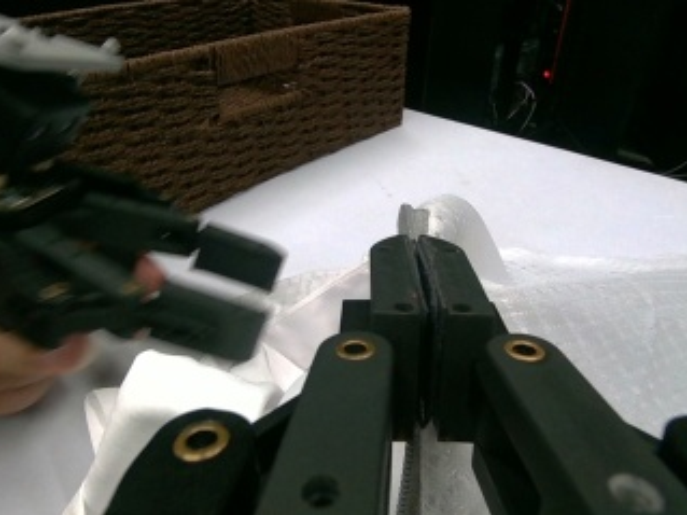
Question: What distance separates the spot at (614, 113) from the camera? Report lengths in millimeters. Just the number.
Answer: 1468

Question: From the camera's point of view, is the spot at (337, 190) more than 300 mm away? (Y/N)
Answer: Y

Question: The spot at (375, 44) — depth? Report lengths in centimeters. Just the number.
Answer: 44.5

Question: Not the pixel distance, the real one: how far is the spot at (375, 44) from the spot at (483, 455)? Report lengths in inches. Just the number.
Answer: 17.3

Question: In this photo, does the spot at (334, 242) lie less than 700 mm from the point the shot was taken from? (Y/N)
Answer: Y

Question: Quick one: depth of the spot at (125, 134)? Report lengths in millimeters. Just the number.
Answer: 322

